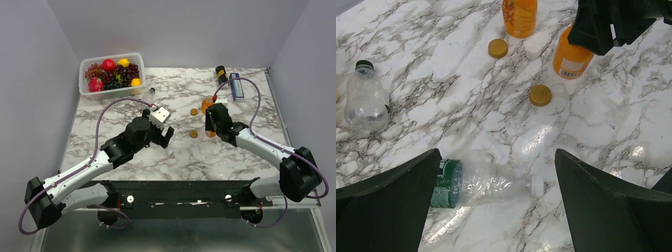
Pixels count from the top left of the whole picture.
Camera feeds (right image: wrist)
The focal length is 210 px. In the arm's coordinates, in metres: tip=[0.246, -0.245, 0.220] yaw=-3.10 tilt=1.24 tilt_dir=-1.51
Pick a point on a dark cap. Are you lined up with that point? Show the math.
Dark cap: at (364, 62)
Going straight down, the gripper lands at: (506, 181)
Offset right in the image ≈ -0.278 m
Offset up in the image ≈ 0.225 m
Image right, in the arm's axes = (cos(yaw), sin(yaw)) = (cos(-3.10), sin(-3.10)) = (-0.999, -0.042)
Image up, in the arm's axes = (-sin(yaw), cos(yaw)) = (0.042, -0.999)
Move = offset right · image right + offset up · image up = -0.278 · (-0.999, -0.042) + 0.225 · (0.042, -0.999) = (0.287, -0.213) m
New position = tip + move = (0.246, -0.245) + (0.287, -0.213) = (0.533, -0.458) m
Distance to move = √(0.287² + (-0.213)²) = 0.357 m
Lined up (within 0.02 m)? 0.357 ≥ 0.02, so no
